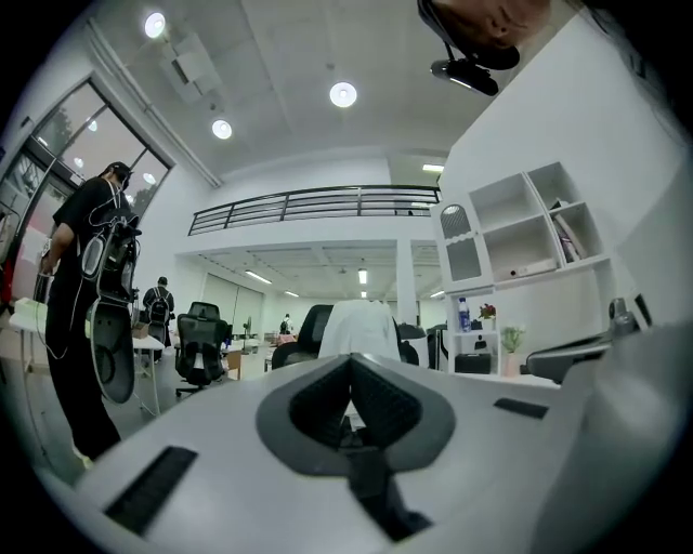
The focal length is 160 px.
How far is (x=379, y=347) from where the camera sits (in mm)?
471

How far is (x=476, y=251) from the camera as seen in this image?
82.2 cm

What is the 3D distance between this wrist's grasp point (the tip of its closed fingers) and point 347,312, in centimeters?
44.2

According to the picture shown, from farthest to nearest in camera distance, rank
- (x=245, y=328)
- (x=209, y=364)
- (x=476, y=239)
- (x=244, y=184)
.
(x=245, y=328) → (x=244, y=184) → (x=209, y=364) → (x=476, y=239)

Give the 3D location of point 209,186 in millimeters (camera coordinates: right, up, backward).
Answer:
(-4184, 2735, -3677)

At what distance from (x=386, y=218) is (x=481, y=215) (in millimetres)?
1727

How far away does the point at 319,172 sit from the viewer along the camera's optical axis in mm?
3481

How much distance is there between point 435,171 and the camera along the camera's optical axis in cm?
377.6

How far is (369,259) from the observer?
3.86 meters

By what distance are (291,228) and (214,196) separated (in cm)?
334.7

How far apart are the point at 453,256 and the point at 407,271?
4.819ft

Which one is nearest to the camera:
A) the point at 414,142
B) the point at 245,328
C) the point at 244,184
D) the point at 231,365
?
the point at 231,365

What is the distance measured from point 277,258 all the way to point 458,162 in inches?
169.47

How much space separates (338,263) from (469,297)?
3.48 m

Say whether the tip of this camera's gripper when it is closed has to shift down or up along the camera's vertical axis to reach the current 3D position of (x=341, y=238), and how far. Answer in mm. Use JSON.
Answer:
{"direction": "up", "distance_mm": 684}

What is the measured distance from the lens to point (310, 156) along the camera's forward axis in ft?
11.74

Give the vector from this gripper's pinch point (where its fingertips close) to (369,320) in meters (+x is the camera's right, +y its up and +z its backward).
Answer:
(0.061, -0.090, -0.413)

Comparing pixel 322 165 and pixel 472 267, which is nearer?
pixel 472 267

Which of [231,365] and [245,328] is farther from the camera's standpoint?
[245,328]

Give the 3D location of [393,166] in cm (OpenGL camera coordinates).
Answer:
(120.4, 297.7, -381.0)

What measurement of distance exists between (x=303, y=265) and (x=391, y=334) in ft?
13.45

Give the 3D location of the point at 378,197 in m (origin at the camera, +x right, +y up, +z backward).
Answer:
(0.595, 1.589, -3.043)

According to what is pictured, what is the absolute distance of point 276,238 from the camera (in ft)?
9.04

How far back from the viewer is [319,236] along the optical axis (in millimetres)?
2671

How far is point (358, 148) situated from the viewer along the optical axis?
3446mm

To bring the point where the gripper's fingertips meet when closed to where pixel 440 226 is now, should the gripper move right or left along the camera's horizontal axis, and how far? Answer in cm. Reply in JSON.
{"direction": "right", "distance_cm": 63.3}

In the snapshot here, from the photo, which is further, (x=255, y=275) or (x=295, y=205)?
(x=255, y=275)
